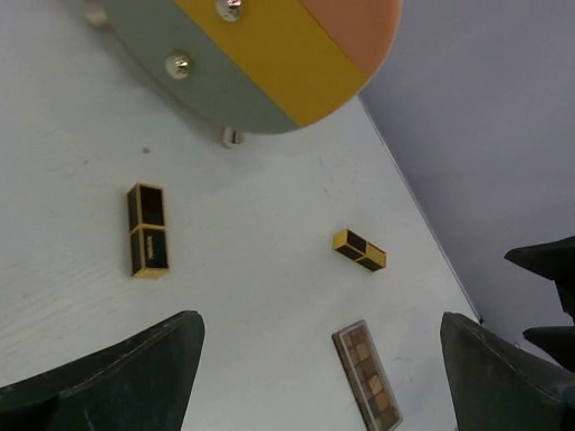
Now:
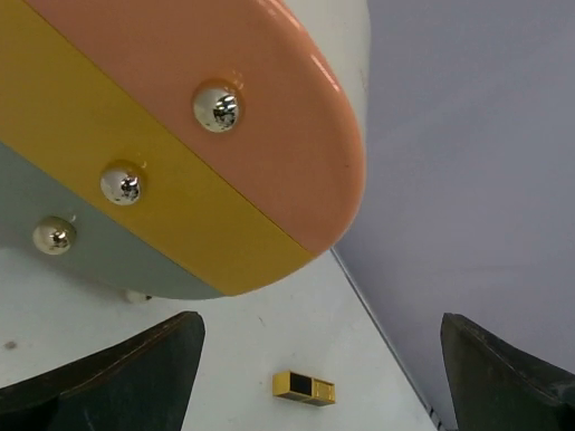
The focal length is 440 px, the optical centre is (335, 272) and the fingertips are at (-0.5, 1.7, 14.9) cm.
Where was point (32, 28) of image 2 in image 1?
out of view
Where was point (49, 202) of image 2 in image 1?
[178, 35]
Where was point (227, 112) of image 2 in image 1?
out of view
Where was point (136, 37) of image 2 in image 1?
out of view
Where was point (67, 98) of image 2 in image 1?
out of view
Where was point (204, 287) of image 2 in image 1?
[281, 119]
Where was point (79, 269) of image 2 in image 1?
[193, 105]
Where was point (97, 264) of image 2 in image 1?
[206, 97]
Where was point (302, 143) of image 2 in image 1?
out of view
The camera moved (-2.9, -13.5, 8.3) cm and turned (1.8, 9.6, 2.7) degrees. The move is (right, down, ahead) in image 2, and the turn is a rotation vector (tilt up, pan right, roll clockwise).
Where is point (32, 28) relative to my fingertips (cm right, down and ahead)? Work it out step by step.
Match in image 1: out of view, so can't triangulate
Depth ≈ 17.5 cm
Right of the camera ≈ -12.2 cm
Down from the camera ≈ -9.8 cm
Offset = (right, down, depth) - fingertips = (-12.2, -9.8, 17.5) - (-0.5, 1.7, 14.9) = (-11.7, -11.5, 2.6) cm
Between the fingers? no
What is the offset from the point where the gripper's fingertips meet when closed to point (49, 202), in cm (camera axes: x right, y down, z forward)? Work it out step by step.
Match in image 1: (178, 35)
Lens distortion: small
Corrected for the turn = (178, 35) rotated by (-1.8, -9.6, -2.7) degrees = (80, 44)
Disparity in y = 44 - 202 = -158 px
Pixels from centre = 44 - 272 = -228 px
Depth = (focal length * move down - pixels from centre * move ahead) / disparity = (440 * (-13.5) - (-228) * 8.3) / (-158) = (-5940 - (-1892.4)) / (-158) = -4047.6 / (-158) = 25.6 cm
Right of the camera ≈ -16.9 cm
Down from the camera ≈ -4.1 cm
Offset = (right, down, depth) - fingertips = (-16.9, -4.1, 25.6) - (-0.5, 1.7, 14.9) = (-16.4, -5.8, 10.7) cm
Between the fingers? no
